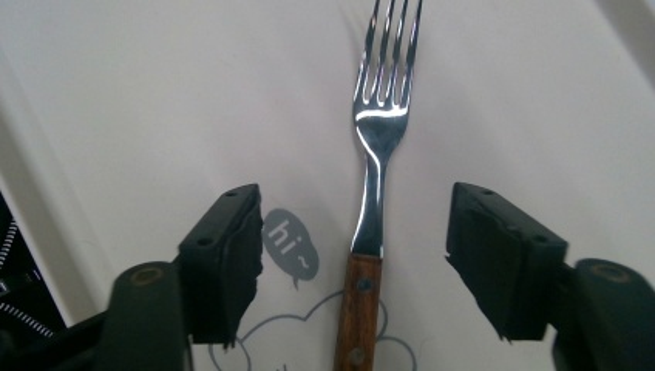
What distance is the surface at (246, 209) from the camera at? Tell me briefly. Maybe 8.9 cm.
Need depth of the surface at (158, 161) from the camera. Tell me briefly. Close to 14.5 cm.
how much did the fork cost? can't tell from the photo
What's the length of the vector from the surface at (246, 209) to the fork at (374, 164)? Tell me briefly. approx 7.2 cm
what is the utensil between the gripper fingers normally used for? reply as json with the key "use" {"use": "picking up and eating food"}
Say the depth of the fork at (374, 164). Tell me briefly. Estimated at 14.5 cm.
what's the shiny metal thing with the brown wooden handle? a fork
